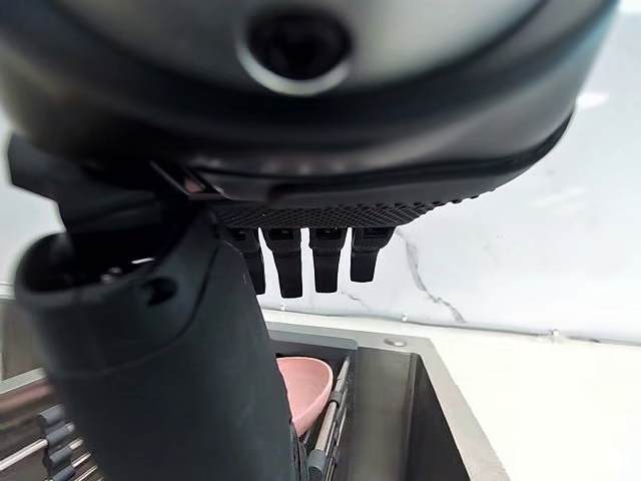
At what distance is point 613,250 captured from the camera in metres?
0.44

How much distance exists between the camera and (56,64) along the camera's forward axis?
1.64 inches

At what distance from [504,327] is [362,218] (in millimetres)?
511

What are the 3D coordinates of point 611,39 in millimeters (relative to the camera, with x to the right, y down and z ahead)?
(410, -297, 411)

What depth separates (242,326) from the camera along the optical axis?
67mm

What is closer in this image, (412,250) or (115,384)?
(115,384)

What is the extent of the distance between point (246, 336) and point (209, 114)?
0.148 ft

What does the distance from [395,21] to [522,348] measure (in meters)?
0.48

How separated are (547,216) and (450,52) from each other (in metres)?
0.53

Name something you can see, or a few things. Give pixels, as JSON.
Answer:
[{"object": "plate", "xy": [305, 385]}]

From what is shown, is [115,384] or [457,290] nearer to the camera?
[115,384]

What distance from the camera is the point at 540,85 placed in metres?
0.05

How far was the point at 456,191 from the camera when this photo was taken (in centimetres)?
6.9

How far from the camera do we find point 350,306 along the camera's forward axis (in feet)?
1.79

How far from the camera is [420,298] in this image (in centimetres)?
51.9

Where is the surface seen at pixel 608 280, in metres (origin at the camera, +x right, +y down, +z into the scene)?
(0.434, 0.043, 0.451)

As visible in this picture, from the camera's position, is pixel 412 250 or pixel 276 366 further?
pixel 412 250

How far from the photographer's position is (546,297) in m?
0.47
